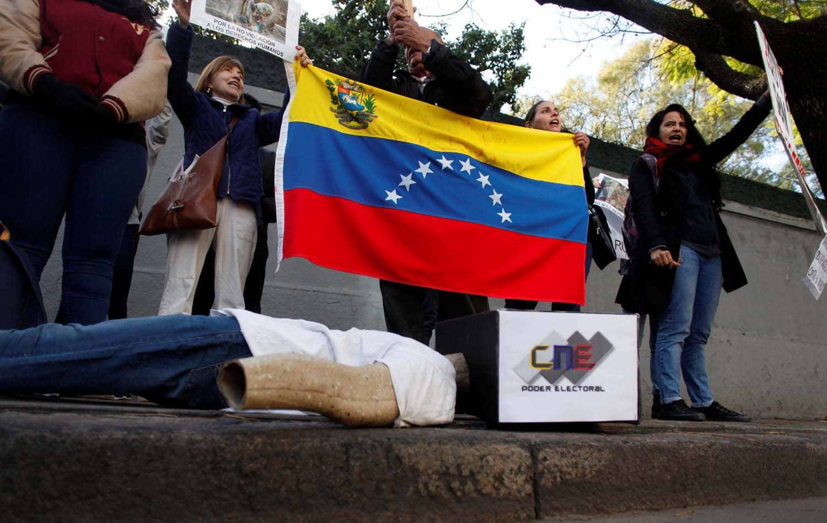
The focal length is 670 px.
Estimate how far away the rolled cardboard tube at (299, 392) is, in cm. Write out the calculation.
Opposite edges: (217, 377), (396, 398)
Actual size ≈ 39.4 cm
Size in pixels = √((396 − 217)² + (398 − 377)²) = 180 px
Depth = focal length × actual size ÷ size in pixels = 670 × 39.4 ÷ 180 = 146.7 cm
